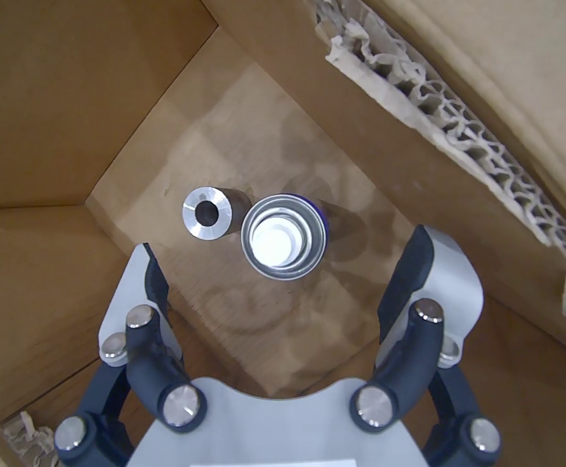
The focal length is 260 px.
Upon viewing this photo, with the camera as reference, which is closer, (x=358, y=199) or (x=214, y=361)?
(x=358, y=199)

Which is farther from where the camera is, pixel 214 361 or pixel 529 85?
pixel 214 361

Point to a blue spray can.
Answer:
(284, 242)

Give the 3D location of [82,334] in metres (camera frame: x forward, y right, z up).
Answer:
(0.188, -0.141, -0.072)

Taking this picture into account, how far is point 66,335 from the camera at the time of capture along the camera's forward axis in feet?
0.590

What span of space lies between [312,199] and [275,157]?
48mm

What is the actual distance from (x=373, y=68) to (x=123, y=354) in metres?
0.108

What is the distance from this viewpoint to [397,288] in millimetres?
92

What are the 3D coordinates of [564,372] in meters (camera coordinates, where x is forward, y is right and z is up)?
(0.093, 0.110, -0.055)

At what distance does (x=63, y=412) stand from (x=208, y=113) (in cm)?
22.7

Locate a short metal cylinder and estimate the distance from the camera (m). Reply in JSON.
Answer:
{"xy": [209, 213], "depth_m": 0.194}

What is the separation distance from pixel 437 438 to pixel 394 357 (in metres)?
0.027

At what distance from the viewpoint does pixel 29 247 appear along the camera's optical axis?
0.646 ft

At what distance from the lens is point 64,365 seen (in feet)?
0.550

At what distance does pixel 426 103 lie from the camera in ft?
0.187

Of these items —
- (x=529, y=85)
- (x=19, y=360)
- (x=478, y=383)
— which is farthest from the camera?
(x=19, y=360)

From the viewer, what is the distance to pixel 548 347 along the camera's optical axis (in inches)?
4.18

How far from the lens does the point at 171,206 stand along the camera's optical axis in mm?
246

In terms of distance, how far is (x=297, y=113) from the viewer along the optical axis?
0.207 meters
